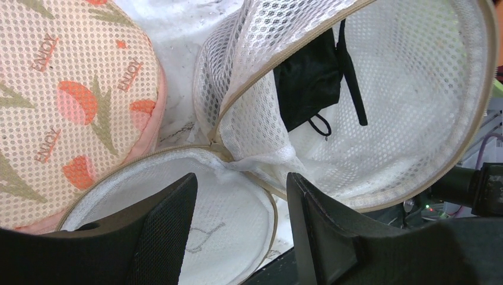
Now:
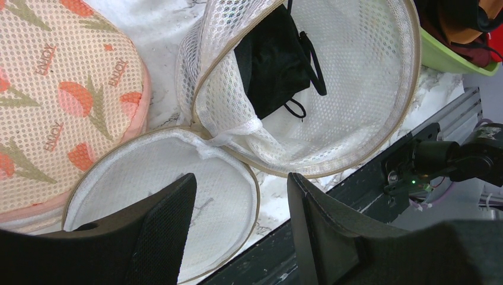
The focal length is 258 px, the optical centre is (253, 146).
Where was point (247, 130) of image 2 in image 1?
[279, 159]
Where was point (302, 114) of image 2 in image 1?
[326, 131]
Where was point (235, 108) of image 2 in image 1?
[267, 133]
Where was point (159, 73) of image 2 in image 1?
[175, 75]
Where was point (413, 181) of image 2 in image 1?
[427, 206]
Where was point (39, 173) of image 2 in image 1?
[27, 188]
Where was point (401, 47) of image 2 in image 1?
[468, 77]
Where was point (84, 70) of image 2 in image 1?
[90, 69]
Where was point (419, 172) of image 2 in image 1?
[435, 197]
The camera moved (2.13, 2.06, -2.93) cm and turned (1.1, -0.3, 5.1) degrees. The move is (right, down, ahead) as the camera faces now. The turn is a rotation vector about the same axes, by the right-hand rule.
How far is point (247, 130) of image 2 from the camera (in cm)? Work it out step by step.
Same point in image 1: (279, 159)
Lens distortion: small
Without the rotation = (279, 159) rotated by (-1.1, 0.3, -5.1) degrees = (282, 162)
Shift in x = 282 - 247 = 35 px
Pixels from centre = 282 - 253 = 29 px
Depth = (focal length * move right - pixels from centre * move ahead) / shift = (258 * 2.13 - 29 * (-2.93)) / 35 = (549.54 - (-84.97)) / 35 = 634.51 / 35 = 18.1 cm
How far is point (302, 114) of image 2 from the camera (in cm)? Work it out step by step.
Same point in image 1: (326, 131)
Lens distortion: small
Without the rotation = (326, 131) rotated by (-1.1, 0.3, -5.1) degrees = (326, 129)
Shift in x = 326 - 302 = 24 px
Pixels from centre = 326 - 253 = 73 px
Depth = (focal length * move right - pixels from centre * move ahead) / shift = (258 * 2.13 - 73 * (-2.93)) / 24 = (549.54 - (-213.89)) / 24 = 763.43 / 24 = 31.8 cm
